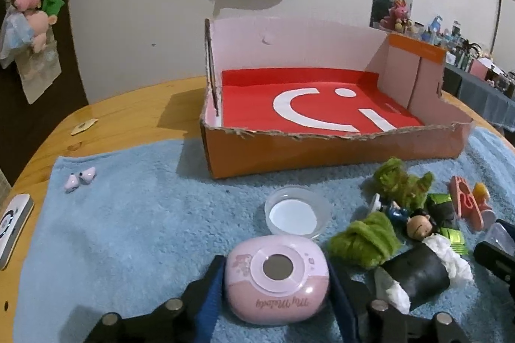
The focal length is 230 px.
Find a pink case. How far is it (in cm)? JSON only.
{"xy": [260, 300], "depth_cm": 9.4}
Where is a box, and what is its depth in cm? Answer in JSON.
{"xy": [298, 92], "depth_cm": 29.3}
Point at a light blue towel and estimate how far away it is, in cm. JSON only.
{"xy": [120, 244], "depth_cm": 12.8}
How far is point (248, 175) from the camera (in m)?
0.174
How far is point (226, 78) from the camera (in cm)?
28.6
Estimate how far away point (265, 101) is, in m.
0.269
